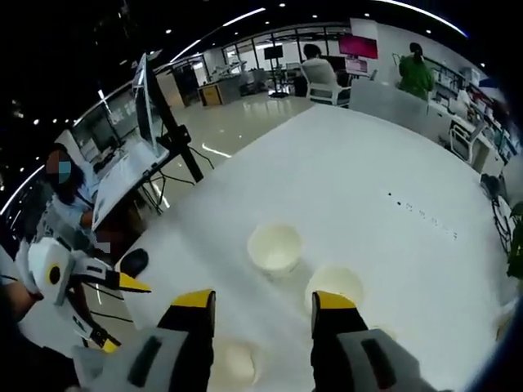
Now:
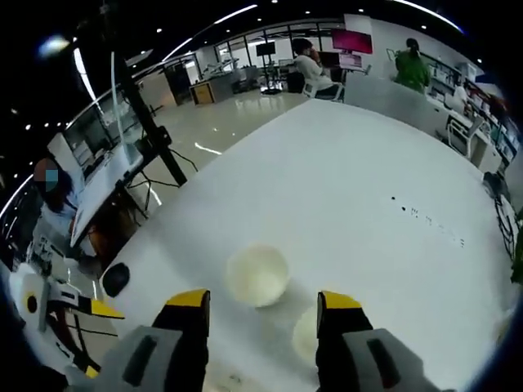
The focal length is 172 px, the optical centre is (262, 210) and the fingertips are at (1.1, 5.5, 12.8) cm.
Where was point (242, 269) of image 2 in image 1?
[262, 241]
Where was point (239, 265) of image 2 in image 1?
[259, 238]
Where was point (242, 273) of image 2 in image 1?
[262, 244]
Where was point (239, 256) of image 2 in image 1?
[259, 231]
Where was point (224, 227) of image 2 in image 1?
[240, 216]
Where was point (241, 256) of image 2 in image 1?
[261, 231]
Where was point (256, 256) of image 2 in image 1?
[274, 231]
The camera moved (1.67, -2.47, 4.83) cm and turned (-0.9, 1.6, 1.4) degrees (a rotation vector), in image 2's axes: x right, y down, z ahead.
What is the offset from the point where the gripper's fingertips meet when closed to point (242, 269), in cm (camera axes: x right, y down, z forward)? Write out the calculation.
Same point in image 1: (262, 241)
Lens distortion: small
Without the rotation = (262, 241) rotated by (0.9, -1.6, -1.4) degrees = (258, 238)
Shift in y = 238 - 269 = -31 px
Pixels from centre = 238 - 210 = 28 px
Depth = (focal length * move down - pixels from centre * move ahead) / shift = (172 * (-2.47) - 28 * 4.83) / (-31) = (-424.84 - 135.24) / (-31) = -560.08 / (-31) = 18.1 cm
Right of the camera ~ -2.2 cm
Down from the camera ~ 6.6 cm
Offset = (right, down, depth) - fingertips = (-2.2, 6.6, 18.1) - (1.1, 5.5, 12.8) = (-3.3, 1.1, 5.3) cm
Would closing now pinch that exact spot? no
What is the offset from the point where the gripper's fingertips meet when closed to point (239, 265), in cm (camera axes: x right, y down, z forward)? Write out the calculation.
Same point in image 1: (259, 238)
Lens distortion: small
Without the rotation = (259, 238) rotated by (0.9, -1.6, -1.4) degrees = (255, 235)
Shift in y = 235 - 265 = -30 px
Pixels from centre = 235 - 210 = 25 px
Depth = (focal length * move down - pixels from centre * move ahead) / shift = (172 * (-2.47) - 25 * 4.83) / (-30) = (-424.84 - 120.75) / (-30) = -545.59 / (-30) = 18.2 cm
Right of the camera ~ -2.6 cm
Down from the camera ~ 6.2 cm
Offset = (right, down, depth) - fingertips = (-2.6, 6.2, 18.2) - (1.1, 5.5, 12.8) = (-3.7, 0.7, 5.4) cm
Would closing now pinch that exact spot? no
